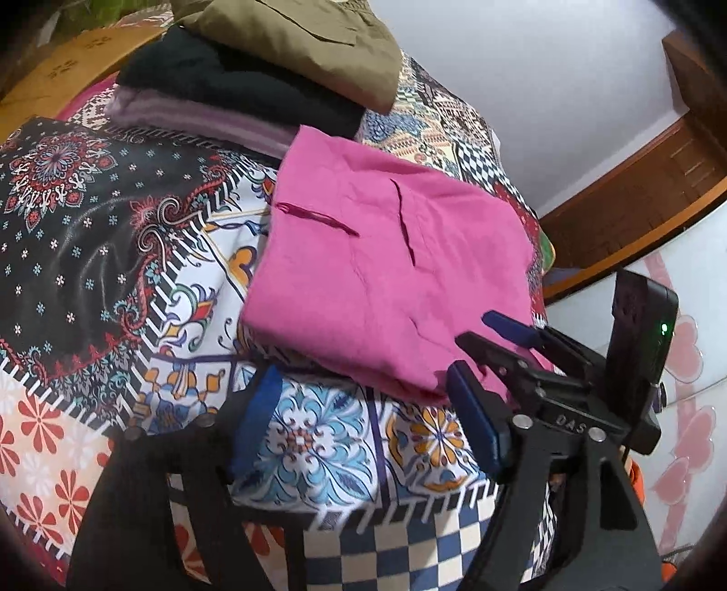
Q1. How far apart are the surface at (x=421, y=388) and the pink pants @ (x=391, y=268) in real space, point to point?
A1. Close to 7.3 cm.

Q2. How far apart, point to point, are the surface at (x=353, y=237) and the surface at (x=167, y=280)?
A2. Around 11.9 cm.

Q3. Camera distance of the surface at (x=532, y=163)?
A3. It's about 166.2 cm away.

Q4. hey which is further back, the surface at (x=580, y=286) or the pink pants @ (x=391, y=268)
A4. The surface at (x=580, y=286) sits farther back.

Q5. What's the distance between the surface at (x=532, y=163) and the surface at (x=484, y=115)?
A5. Roughly 61.2 cm.

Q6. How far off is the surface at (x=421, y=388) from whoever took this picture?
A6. The surface at (x=421, y=388) sits about 12.5 cm away.

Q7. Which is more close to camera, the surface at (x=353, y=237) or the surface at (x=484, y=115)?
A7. Looks like the surface at (x=353, y=237).

